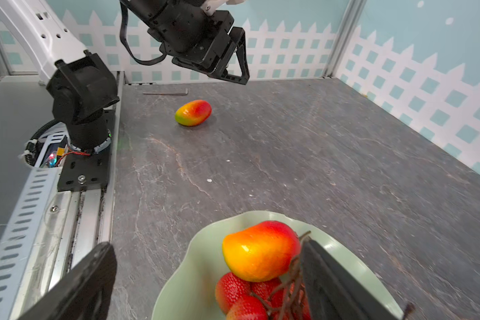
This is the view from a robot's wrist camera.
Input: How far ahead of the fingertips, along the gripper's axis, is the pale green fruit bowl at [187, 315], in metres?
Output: 0.056 metres.
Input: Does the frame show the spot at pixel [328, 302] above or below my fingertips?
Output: Below.
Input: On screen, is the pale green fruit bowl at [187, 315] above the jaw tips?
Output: No.
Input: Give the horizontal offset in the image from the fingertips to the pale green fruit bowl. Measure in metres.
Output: 0.018 metres left.
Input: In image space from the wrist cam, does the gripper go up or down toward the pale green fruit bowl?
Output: Down.
